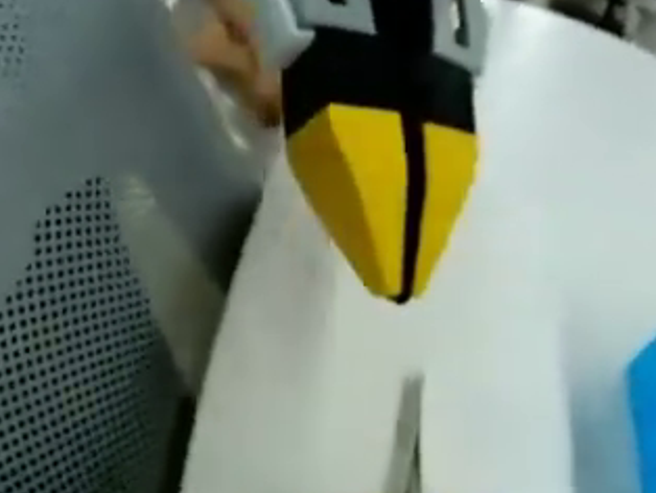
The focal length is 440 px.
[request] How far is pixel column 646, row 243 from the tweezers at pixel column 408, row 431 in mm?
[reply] 182
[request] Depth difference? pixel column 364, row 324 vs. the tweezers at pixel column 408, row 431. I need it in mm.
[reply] 27
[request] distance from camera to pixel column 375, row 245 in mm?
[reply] 105
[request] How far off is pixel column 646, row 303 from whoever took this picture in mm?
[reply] 175
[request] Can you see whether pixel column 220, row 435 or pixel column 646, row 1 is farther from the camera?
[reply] pixel column 646, row 1
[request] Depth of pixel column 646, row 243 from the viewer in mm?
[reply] 205
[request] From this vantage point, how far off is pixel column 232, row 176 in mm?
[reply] 207
